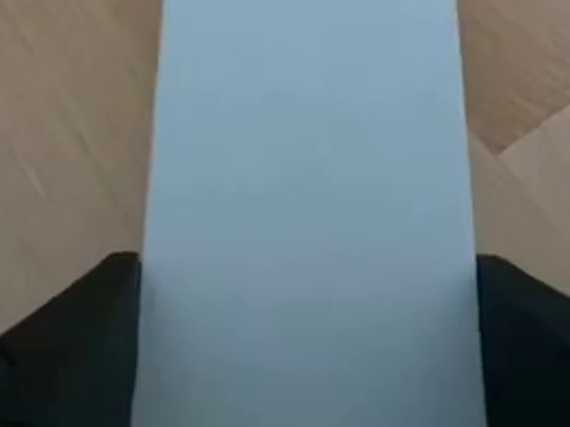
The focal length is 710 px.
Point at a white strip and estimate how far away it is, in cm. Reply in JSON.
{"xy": [306, 425], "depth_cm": 9.6}
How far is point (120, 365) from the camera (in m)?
0.09
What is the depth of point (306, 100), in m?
0.11
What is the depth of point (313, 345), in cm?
9.9
